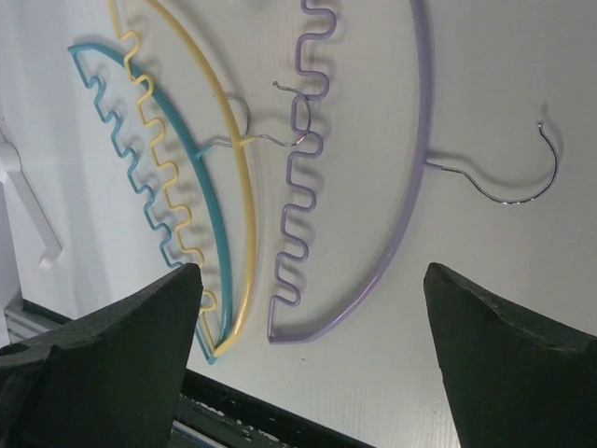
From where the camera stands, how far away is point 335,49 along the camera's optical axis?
318mm

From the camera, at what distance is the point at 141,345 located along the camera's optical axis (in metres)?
0.098

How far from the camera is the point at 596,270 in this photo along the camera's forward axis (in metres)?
0.250

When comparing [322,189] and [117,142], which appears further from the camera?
[117,142]

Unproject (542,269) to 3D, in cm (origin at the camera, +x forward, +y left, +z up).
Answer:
(26.7, -16.8, -3.1)

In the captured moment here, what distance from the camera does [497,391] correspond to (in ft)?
0.289

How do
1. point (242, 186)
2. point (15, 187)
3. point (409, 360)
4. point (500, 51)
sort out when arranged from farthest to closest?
point (15, 187)
point (242, 186)
point (409, 360)
point (500, 51)

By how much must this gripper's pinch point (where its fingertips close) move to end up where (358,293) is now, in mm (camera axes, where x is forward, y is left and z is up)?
(202, -47, -44)

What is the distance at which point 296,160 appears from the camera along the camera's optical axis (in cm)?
35.8

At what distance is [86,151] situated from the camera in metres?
0.533

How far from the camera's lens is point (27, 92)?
0.583m

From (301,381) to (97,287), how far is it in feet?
1.138

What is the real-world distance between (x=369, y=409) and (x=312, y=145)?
0.248 meters

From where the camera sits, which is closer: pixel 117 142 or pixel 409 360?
pixel 409 360

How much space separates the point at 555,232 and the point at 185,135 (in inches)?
13.69

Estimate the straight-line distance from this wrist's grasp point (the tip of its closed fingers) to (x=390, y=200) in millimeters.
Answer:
185

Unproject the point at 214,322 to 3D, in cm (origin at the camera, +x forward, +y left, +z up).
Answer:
(46.2, 9.5, -11.2)

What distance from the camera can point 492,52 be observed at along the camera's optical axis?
25.8 cm

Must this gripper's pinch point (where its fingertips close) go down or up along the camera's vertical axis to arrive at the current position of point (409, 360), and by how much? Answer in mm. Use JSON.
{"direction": "down", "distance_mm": 100}

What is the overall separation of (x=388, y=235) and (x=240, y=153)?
158mm

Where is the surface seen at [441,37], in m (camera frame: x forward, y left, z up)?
(0.273, -0.099, 0.129)

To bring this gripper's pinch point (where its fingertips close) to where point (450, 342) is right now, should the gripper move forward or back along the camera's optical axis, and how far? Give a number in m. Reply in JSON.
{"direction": "back", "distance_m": 0.030}

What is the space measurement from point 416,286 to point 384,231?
5.1 centimetres

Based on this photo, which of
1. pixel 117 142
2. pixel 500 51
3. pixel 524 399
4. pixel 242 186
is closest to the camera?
pixel 524 399

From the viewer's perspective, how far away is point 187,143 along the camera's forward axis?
424 mm

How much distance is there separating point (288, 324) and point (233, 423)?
17.3 centimetres

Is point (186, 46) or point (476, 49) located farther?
point (186, 46)
